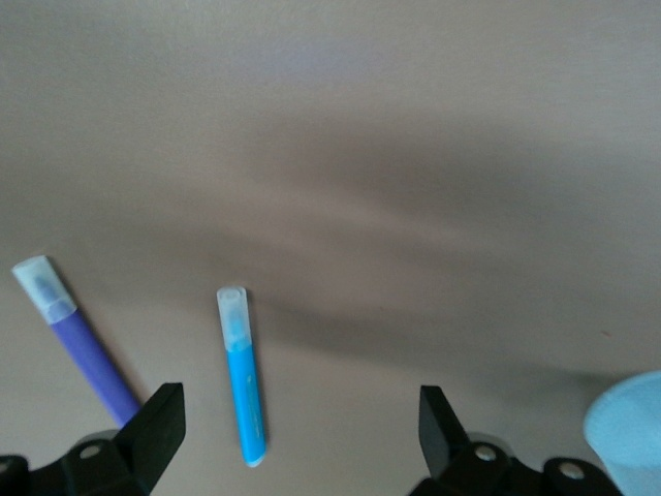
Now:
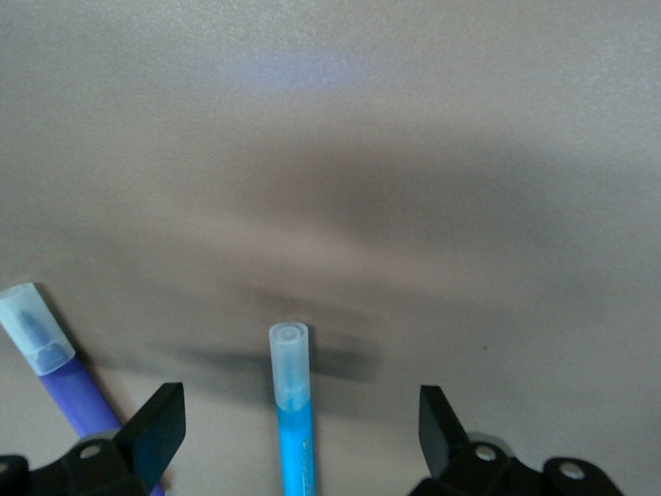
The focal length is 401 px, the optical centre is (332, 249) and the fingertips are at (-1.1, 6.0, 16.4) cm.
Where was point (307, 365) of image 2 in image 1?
[247, 317]
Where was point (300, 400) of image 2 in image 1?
[243, 344]
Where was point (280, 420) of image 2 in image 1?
[229, 357]
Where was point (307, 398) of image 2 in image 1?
[249, 342]
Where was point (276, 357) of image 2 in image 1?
[222, 311]
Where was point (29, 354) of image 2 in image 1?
[42, 308]
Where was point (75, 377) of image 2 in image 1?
[77, 327]
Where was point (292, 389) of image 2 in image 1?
[236, 335]
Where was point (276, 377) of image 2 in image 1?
[223, 326]
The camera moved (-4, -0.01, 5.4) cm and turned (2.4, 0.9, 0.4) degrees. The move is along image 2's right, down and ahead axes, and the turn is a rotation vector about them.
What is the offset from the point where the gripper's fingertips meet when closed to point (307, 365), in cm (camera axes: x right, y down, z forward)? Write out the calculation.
In image 1: (247, 317)
Lens distortion: small
Corrected for the turn = (247, 317) rotated by (-2.4, -0.9, -0.4) degrees = (240, 335)
Shift in x = 240 - 307 = -67 px
Pixels from centre = 240 - 332 = -92 px
Depth = (focal length * move right - pixels from centre * move ahead) / shift = (401 * (-4) - (-92) * 5.4) / (-67) = (-1604 - (-496.8)) / (-67) = -1107.2 / (-67) = 16.5 cm
Right of the camera = (x - centre x) * depth / focal length = (307 - 332) * 16.5 / 401 = -1.0 cm
Down from the camera = (y - centre y) * depth / focal length = (365 - 249) * 16.5 / 401 = 4.8 cm
From the fingertips = (right, down, depth) - fingertips = (-1.0, 4.8, 16.5) - (-1.1, 6.0, 16.4) = (0.1, -1.2, 0.1) cm
Is that point where the fingertips would close? maybe
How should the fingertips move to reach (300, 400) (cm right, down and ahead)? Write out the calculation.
In image 1: (243, 344)
Lens distortion: small
Corrected for the turn = (243, 344) rotated by (-2.4, -0.9, -0.4) degrees = (236, 363)
Shift in x = 236 - 300 = -64 px
Pixels from centre = 236 - 332 = -96 px
Depth = (focal length * move right - pixels from centre * move ahead) / shift = (401 * (-4) - (-96) * 5.4) / (-64) = (-1604 - (-518.4)) / (-64) = -1085.6 / (-64) = 17.0 cm
Right of the camera = (x - centre x) * depth / focal length = (300 - 332) * 17.0 / 401 = -1.4 cm
Down from the camera = (y - centre y) * depth / focal length = (400 - 249) * 17.0 / 401 = 6.4 cm
From the fingertips = (right, down, depth) - fingertips = (-1.4, 6.4, 17.0) - (-1.1, 6.0, 16.4) = (-0.3, 0.4, 0.6) cm
Is that point where the fingertips would close? yes
